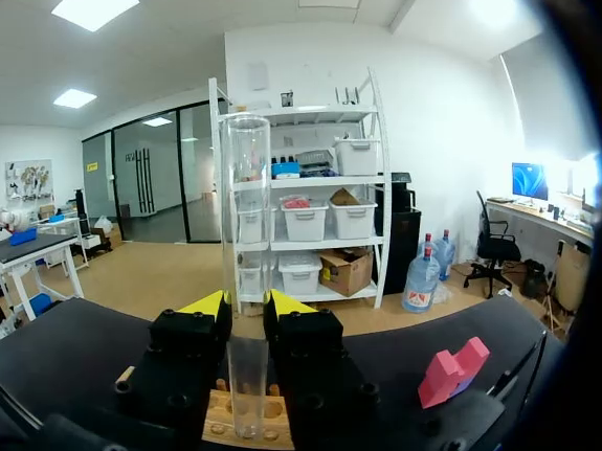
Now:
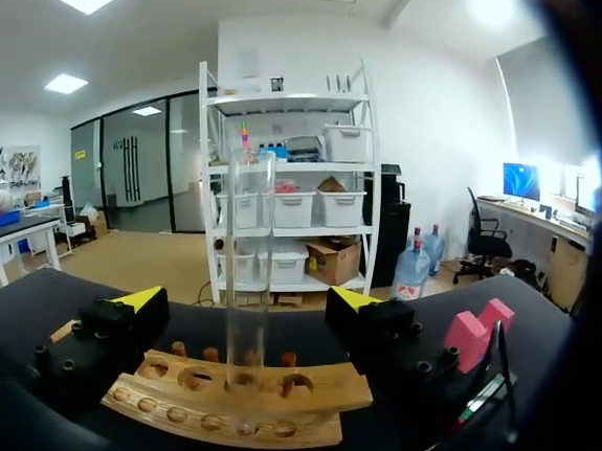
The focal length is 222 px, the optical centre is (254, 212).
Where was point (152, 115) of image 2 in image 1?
[163, 125]
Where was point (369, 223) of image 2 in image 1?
[380, 233]
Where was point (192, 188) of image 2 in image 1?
[205, 198]
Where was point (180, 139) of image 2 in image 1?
[192, 149]
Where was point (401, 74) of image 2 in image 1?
[408, 80]
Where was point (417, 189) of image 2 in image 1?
[427, 196]
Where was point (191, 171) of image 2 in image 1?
[203, 180]
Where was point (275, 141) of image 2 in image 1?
[287, 155]
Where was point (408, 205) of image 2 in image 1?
[419, 213]
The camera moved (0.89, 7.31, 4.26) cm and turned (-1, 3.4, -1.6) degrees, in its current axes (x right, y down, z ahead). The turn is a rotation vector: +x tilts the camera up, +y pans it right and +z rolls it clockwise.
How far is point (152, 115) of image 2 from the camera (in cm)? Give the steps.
In image 1: (163, 125)
Lens distortion: too large to triangulate
Estimated depth ≈ 304.3 cm
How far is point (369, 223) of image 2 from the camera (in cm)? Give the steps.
In image 1: (380, 233)
Lens distortion: too large to triangulate
Estimated depth ≈ 138.6 cm
